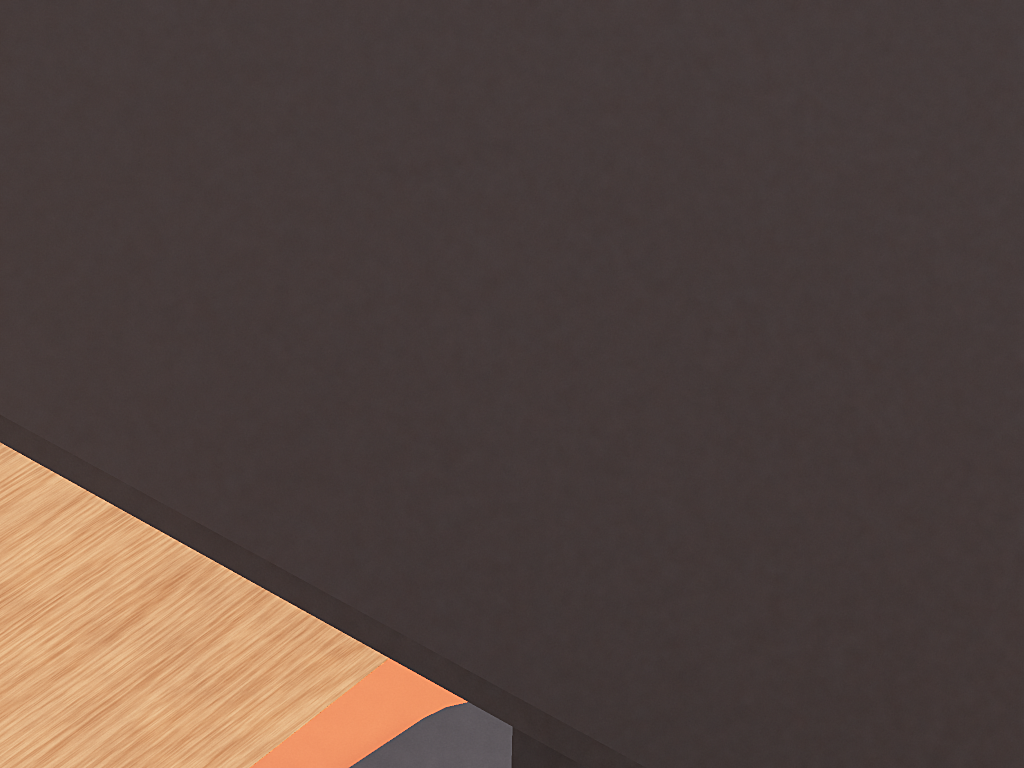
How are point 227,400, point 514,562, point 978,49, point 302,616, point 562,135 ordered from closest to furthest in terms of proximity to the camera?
1. point 978,49
2. point 562,135
3. point 514,562
4. point 227,400
5. point 302,616

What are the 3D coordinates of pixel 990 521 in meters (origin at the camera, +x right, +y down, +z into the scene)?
(0.105, 0.030, 0.644)

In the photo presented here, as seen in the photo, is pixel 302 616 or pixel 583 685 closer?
pixel 583 685

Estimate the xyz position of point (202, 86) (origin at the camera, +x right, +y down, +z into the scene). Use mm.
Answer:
(-81, -78, 769)

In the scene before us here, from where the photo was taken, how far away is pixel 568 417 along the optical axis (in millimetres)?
724

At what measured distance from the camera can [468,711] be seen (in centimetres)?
92.0

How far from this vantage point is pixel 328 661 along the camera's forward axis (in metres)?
2.08

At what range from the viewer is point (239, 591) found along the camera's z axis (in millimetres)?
2153

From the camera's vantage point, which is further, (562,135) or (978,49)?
(562,135)

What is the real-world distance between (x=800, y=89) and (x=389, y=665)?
373 millimetres

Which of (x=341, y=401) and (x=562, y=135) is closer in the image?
(x=562, y=135)

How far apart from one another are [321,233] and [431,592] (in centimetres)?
10.2

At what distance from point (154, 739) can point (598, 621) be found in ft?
4.25

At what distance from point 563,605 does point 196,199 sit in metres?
0.15

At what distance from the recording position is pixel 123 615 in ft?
6.97

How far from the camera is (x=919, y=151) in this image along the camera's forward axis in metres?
0.62

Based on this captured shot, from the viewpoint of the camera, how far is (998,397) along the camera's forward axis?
0.63m

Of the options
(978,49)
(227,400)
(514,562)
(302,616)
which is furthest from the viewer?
(302,616)

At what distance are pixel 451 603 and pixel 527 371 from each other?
3.35 inches

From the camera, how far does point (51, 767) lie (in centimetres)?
197.4

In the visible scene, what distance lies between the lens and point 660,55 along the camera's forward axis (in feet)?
2.15

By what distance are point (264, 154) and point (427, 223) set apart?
0.188 ft

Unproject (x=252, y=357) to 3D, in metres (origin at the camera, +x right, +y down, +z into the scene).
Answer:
(-0.070, -0.007, 0.800)
